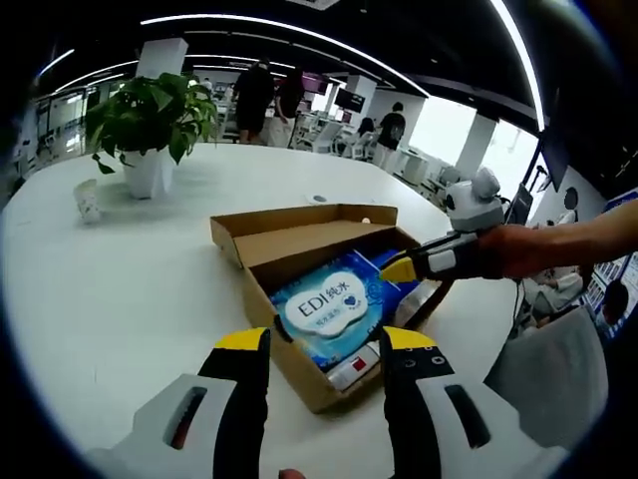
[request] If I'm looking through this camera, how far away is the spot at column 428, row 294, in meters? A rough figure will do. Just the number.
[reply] 0.29
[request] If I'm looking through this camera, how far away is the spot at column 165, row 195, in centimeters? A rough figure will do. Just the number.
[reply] 41
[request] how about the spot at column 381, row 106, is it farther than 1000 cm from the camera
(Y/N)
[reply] N
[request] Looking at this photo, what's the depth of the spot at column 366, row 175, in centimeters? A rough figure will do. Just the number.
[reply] 103
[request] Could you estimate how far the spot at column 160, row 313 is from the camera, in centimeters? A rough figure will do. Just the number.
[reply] 20
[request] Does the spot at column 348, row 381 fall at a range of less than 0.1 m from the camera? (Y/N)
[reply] N
